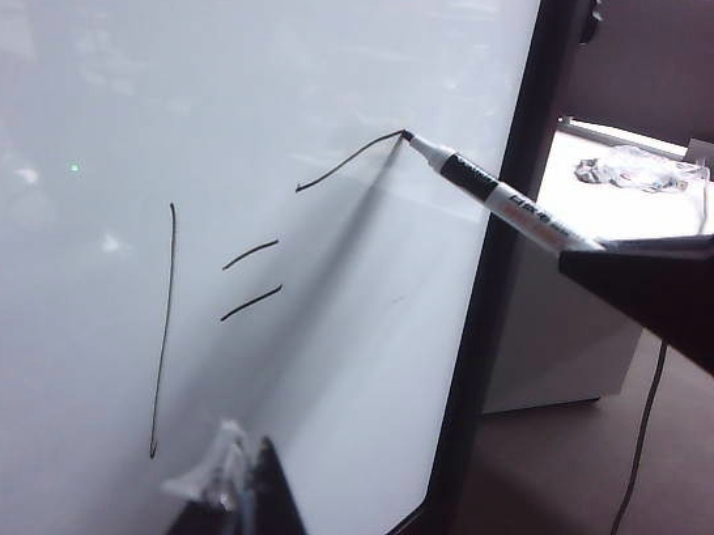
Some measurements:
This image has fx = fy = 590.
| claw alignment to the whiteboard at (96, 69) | 6 centimetres left / 3 centimetres up. |
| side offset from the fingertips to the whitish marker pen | 10 centimetres right. |
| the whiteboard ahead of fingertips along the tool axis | 13 centimetres. |
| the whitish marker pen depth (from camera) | 29 centimetres. |
